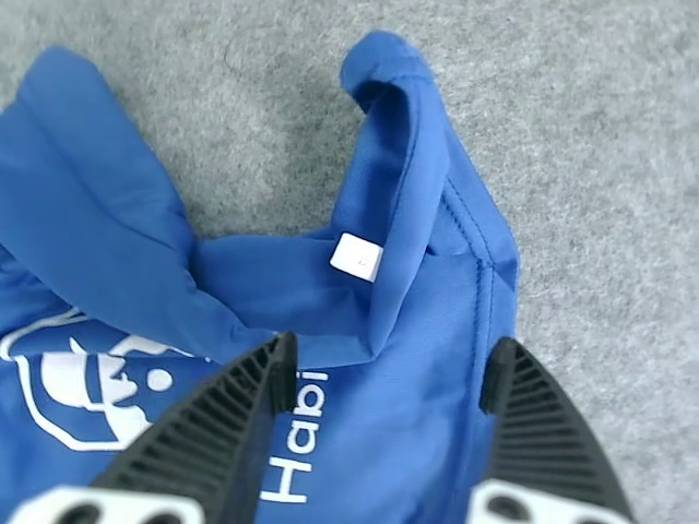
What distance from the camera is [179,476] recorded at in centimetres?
8.2

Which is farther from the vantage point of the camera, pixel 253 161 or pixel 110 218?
pixel 253 161

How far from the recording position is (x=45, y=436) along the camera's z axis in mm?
244

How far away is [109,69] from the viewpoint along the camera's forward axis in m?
0.266

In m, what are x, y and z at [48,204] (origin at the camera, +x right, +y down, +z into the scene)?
(-0.123, -0.021, 0.209)

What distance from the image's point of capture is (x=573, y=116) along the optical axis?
0.215m

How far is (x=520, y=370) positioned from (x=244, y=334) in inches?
4.54

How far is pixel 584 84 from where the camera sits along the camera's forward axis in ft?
0.707

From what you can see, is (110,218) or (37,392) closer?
(110,218)

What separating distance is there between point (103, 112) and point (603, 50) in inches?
8.63

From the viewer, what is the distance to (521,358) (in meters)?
0.113

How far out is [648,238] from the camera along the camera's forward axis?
0.678 ft

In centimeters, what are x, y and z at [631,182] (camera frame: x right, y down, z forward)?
(12.2, -3.1, 20.9)

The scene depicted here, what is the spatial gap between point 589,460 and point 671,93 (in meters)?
0.187

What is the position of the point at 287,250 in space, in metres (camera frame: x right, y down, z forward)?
(-0.024, -0.002, 0.217)

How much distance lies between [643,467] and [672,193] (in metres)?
0.113

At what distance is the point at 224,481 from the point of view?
0.083 meters

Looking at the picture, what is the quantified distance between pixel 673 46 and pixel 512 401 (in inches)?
7.53

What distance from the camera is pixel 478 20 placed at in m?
0.226

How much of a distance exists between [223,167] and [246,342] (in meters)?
0.098
